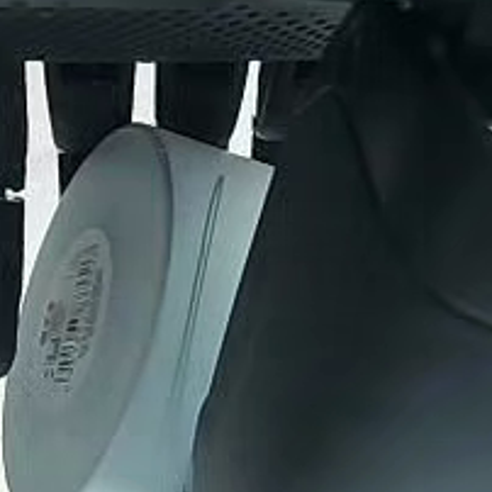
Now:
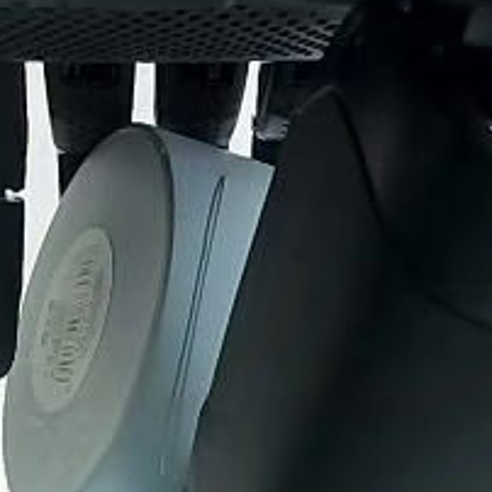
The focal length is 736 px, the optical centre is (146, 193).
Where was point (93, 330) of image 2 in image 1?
moved
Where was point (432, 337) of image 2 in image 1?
on the gripper
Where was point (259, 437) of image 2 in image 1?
on the gripper
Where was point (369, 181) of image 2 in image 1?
on the gripper
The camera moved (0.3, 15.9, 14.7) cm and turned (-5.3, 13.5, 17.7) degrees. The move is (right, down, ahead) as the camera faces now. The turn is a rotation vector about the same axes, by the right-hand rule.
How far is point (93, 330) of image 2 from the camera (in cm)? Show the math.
Match in image 1: it moved, so can't triangulate
Depth by eye ≈ 11.8 cm
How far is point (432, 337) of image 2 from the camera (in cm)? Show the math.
Match in image 1: it moves with the camera, so can't triangulate
Depth by eye ≈ 6.2 cm
